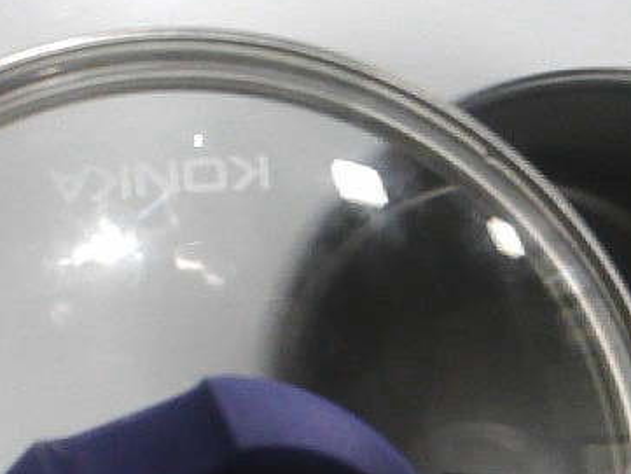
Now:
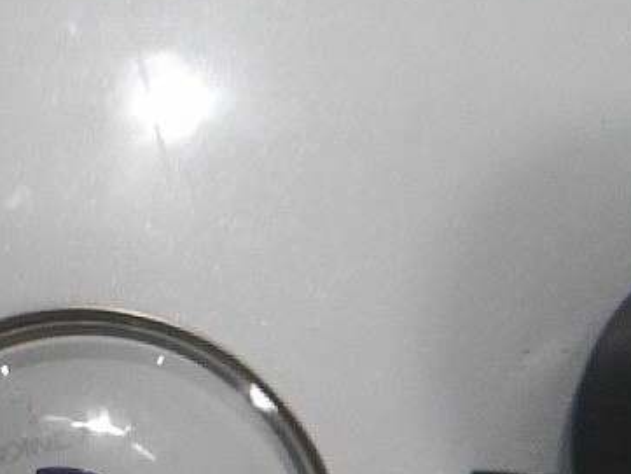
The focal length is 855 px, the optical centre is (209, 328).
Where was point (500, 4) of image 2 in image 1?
out of view
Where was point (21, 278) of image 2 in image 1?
out of view
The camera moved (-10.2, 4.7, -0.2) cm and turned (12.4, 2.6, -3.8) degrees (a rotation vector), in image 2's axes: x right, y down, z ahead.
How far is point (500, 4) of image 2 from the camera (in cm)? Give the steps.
Match in image 1: out of view, so can't triangulate
Depth by eye: about 32.9 cm
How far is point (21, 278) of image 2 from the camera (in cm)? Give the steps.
Match in image 1: out of view, so can't triangulate
Depth by eye: about 30.4 cm
